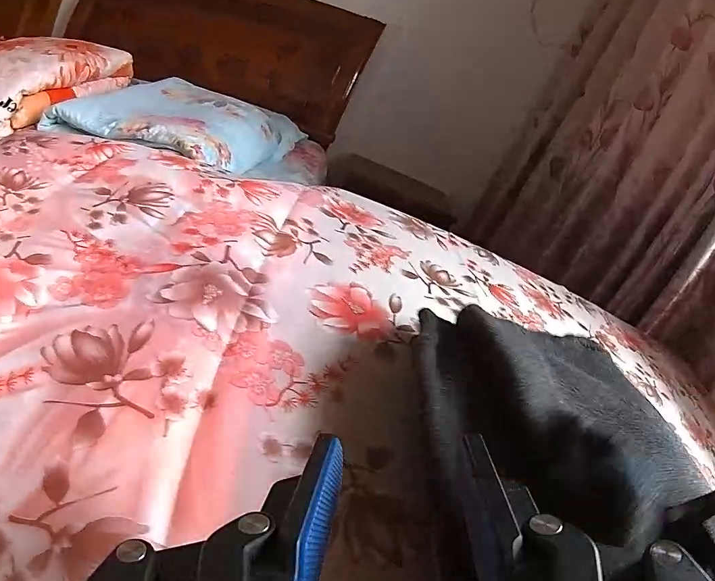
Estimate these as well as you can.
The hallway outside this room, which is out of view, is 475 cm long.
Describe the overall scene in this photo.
The photo shows a bedroom with a large bed standing near a wall and a long curtain. Bedding and a piece of dark fabric rest on the bed. The jaws of a gripper reach in from the bottom edge.
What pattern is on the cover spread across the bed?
It has a pattern of red, pink and brownish flowers with leaves and stems on a pale background.
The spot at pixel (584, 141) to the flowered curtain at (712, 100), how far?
54.9 centimeters
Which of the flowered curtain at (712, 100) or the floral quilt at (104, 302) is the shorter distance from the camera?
the floral quilt
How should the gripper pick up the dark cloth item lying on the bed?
Pinch a raised fold and lift gently.
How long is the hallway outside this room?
475 cm
